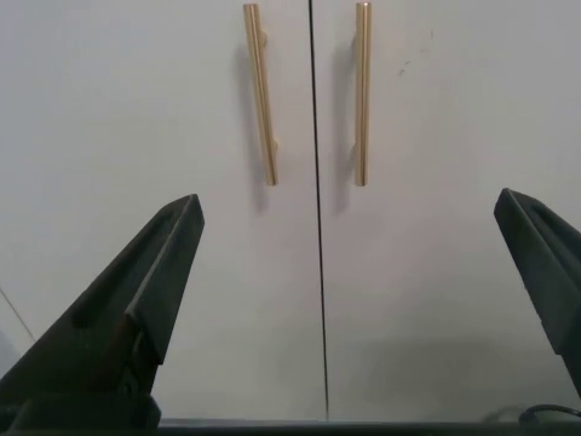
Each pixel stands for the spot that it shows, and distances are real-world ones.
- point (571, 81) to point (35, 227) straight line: 19.3 inches
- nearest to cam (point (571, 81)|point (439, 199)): point (571, 81)
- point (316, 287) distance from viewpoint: 17.0 inches
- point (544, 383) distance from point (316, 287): 15.0 inches
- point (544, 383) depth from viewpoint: 20.7 inches
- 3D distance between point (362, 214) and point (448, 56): 6.1 inches
